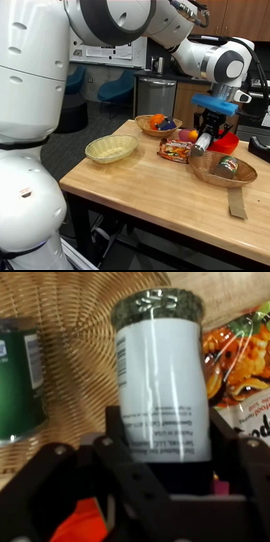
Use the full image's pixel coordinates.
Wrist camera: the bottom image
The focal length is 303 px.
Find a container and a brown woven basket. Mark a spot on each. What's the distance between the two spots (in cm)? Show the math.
Container: at (162, 368), depth ≈ 13.3 cm
Brown woven basket: at (78, 290), depth ≈ 23.4 cm
Offset across the image ≈ 8.3 cm
Depth offset = 23.4 − 13.3 = 10.1 cm
Total distance = √(offset across the image² + depth offset²) = √(8.3² + 10.1²) = 13.1 cm
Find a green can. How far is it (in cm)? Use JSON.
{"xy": [11, 401], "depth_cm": 17.6}
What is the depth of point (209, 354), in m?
0.224
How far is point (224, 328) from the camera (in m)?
0.223
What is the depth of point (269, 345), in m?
0.223
